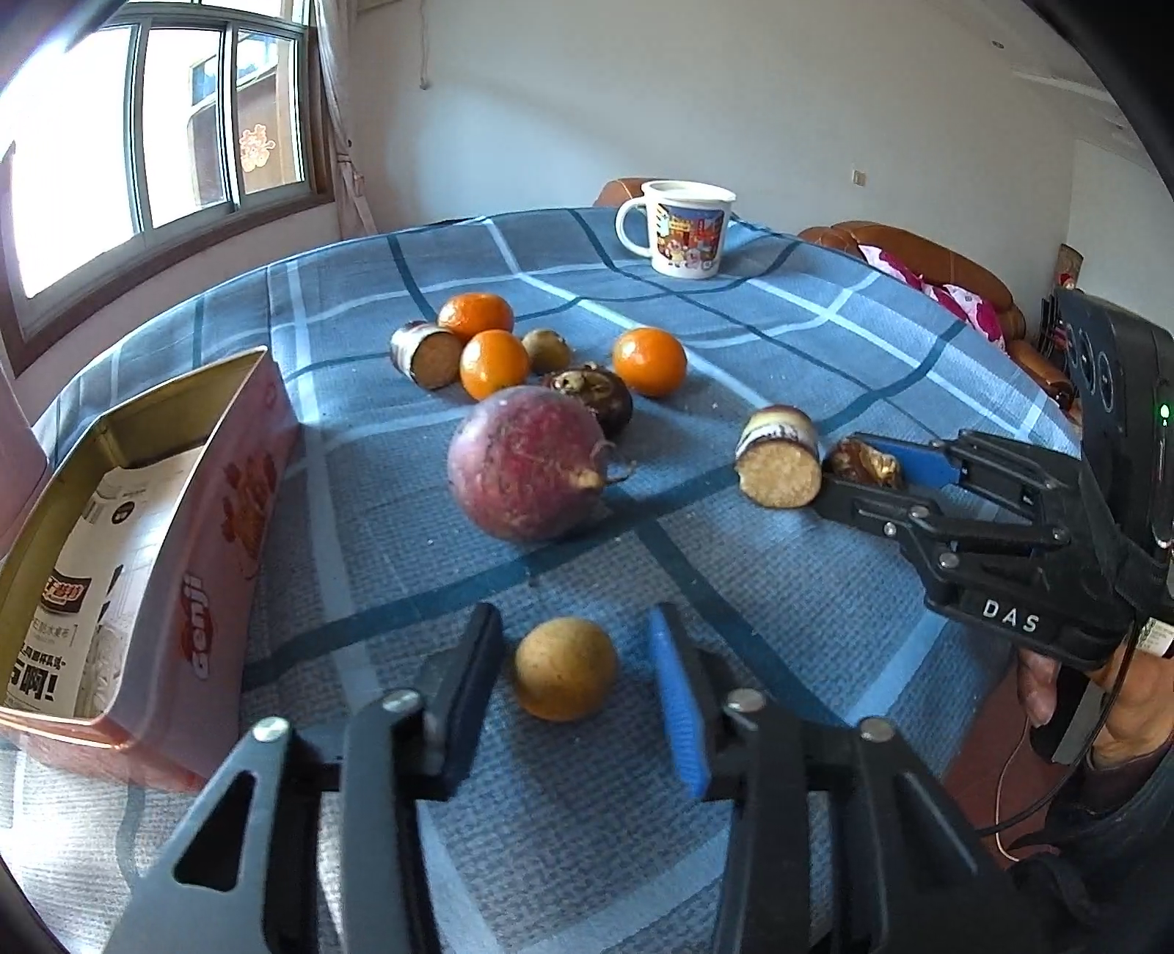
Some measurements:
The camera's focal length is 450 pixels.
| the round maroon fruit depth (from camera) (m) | 0.122 |
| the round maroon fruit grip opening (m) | 0.045 |
